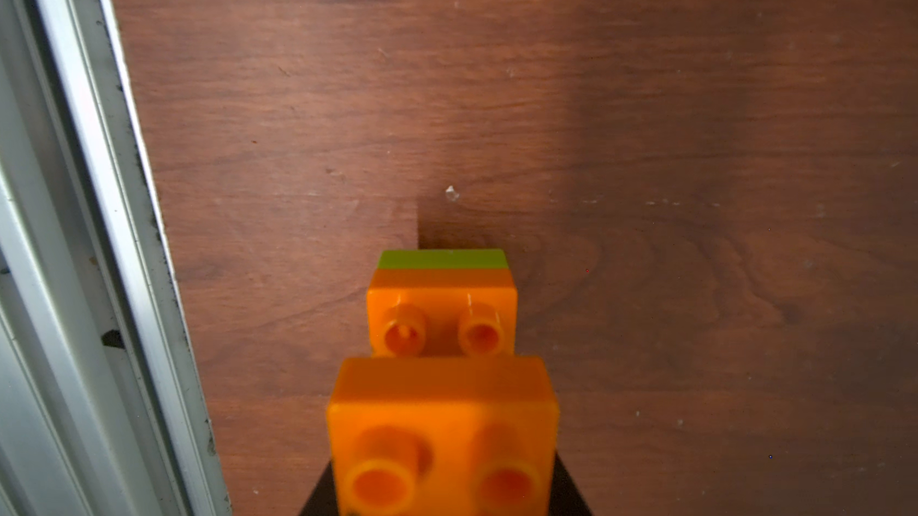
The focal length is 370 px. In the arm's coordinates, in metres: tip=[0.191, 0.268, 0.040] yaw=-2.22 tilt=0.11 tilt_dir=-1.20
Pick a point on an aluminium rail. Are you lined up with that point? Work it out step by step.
Aluminium rail: at (83, 236)
Where the gripper would land: (446, 337)
Gap right in the picture ≈ -0.118 m
Gap up in the picture ≈ 0.032 m
Picture right, in the arm's axes = (cos(yaw), sin(yaw)) = (cos(-2.22), sin(-2.22)) = (-0.605, -0.797)
Picture up, in the arm's axes = (-sin(yaw), cos(yaw)) = (0.797, -0.605)
Move = gap right × picture right + gap up × picture up = -0.118 × (-0.605, -0.797) + 0.032 × (0.797, -0.605) = (0.097, 0.075) m
Goal = tip + move = (0.191, 0.268) + (0.097, 0.075) = (0.288, 0.343) m
Length of the move = √(0.097² + 0.075²) = 0.123 m
Lined up (within 0.02 m)? 0.123 ≥ 0.02, so no
